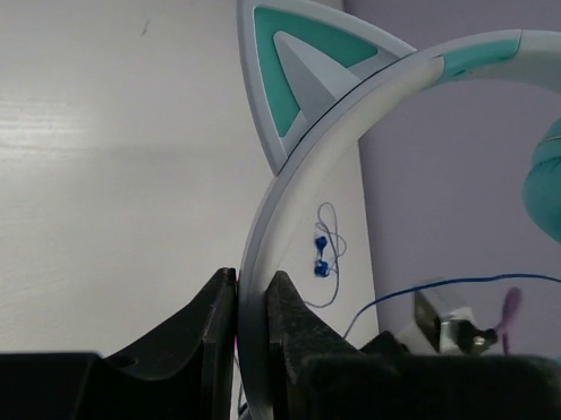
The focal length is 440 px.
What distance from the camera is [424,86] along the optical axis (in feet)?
0.425

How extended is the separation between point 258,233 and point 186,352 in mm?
52

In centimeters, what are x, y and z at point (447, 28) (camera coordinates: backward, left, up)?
(-72.7, -26.7, 29.1)

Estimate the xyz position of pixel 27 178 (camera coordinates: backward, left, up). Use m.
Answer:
(-0.349, 0.202, 0.025)

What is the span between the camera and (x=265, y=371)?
0.124m

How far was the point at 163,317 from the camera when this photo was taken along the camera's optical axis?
0.444m

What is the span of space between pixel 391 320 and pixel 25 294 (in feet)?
2.159

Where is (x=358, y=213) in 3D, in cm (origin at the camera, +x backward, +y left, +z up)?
(-80.2, -14.0, -0.7)

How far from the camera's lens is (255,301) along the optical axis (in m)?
0.125

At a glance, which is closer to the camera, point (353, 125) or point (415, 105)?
point (353, 125)

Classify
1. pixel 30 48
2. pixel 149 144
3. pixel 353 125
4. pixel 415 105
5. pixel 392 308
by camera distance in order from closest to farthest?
1. pixel 353 125
2. pixel 30 48
3. pixel 149 144
4. pixel 415 105
5. pixel 392 308

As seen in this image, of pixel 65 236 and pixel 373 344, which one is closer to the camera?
pixel 373 344

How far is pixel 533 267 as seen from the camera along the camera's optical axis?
687 mm

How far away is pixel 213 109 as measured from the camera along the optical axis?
525mm

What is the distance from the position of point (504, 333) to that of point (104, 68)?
69.2 centimetres

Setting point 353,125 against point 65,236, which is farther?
point 65,236

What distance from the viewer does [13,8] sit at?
0.350 meters

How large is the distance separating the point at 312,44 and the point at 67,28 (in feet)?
1.121

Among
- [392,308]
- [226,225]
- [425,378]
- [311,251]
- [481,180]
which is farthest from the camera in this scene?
[392,308]

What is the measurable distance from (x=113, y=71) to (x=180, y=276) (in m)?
0.213

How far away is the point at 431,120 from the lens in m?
0.757

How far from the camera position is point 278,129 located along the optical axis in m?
0.127

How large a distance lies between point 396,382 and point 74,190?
39.5 cm
